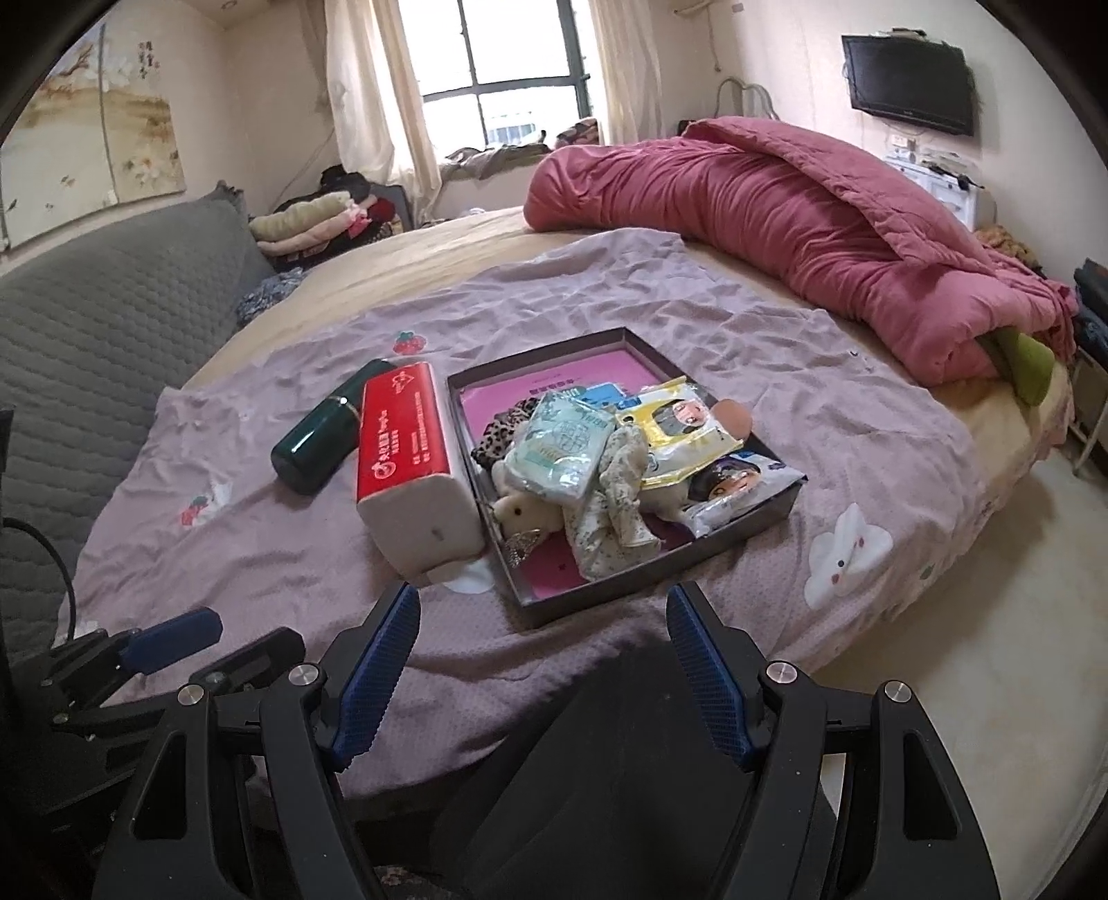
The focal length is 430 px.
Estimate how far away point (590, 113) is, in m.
2.807
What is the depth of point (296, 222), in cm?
147.8
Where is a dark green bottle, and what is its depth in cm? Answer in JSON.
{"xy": [323, 437], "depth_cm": 41.2}
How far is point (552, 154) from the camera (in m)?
1.011
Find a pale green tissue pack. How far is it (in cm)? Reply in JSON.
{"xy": [555, 451], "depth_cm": 27.1}
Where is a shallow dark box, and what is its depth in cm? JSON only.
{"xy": [555, 613], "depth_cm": 26.0}
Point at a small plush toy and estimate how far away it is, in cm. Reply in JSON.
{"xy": [523, 513], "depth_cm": 29.0}
